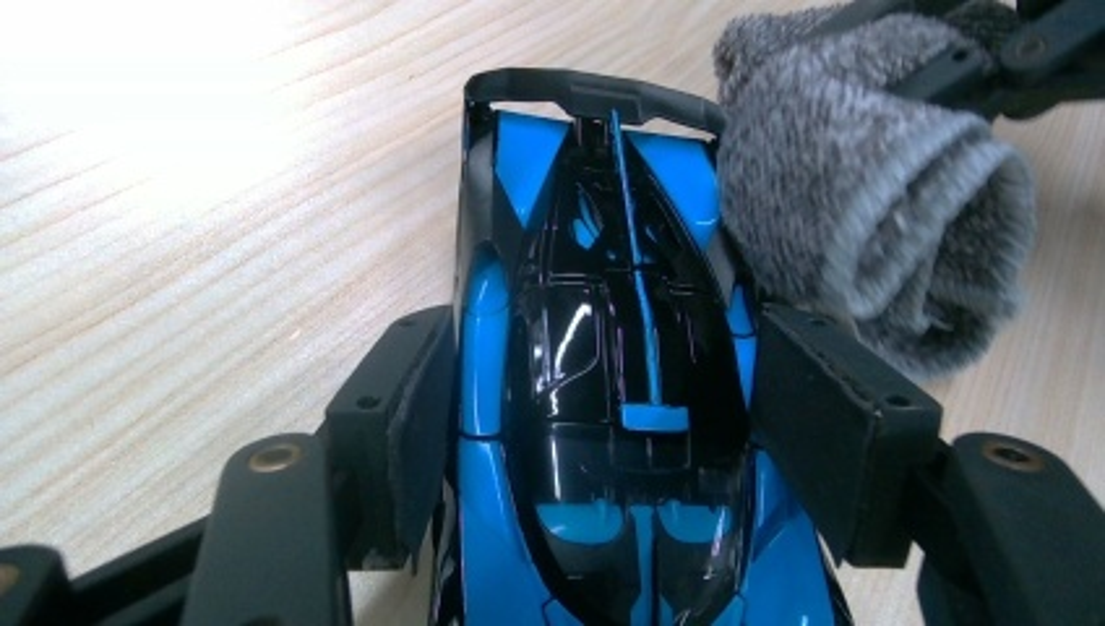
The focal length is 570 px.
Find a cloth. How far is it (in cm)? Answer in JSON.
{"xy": [879, 194], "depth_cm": 10.0}
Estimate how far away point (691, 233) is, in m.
0.10
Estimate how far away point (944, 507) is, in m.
0.06
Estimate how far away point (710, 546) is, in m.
0.08
